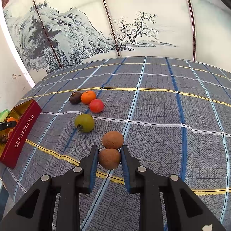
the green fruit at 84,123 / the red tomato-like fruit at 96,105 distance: 55 mm.
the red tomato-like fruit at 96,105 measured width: 33 mm.
